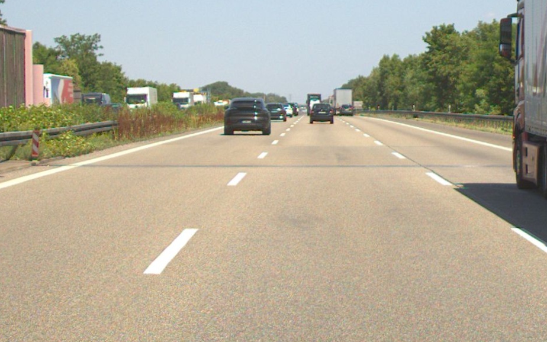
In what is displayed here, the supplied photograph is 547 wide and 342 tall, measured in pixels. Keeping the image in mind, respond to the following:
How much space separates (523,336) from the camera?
13066 millimetres

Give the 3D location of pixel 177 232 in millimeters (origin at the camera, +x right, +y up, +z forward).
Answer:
(-1077, -682, 22949)

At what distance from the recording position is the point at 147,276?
57.3 feet

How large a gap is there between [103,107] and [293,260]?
49165 millimetres

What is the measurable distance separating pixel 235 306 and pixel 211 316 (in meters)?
0.74

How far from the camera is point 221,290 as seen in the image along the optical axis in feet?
53.1

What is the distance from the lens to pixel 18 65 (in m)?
54.3

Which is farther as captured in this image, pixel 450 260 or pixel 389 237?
pixel 389 237

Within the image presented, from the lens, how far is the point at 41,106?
5137 cm

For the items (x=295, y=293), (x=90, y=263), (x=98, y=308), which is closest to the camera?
(x=98, y=308)

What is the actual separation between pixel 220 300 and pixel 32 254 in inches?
181

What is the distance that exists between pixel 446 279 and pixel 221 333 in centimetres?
425

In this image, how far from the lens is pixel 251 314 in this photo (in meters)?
14.5

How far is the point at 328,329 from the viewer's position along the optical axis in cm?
1348

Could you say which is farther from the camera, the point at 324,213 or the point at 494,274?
the point at 324,213

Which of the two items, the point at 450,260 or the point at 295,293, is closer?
the point at 295,293

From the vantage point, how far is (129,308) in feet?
49.2

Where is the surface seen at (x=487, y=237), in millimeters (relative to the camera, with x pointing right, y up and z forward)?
(2313, -720, 21911)

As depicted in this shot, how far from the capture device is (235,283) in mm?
16883

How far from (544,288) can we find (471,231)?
662cm

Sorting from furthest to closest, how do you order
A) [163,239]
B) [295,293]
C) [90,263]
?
1. [163,239]
2. [90,263]
3. [295,293]

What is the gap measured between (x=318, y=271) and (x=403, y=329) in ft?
14.9

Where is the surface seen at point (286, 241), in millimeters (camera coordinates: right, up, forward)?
(137, -743, 21599)
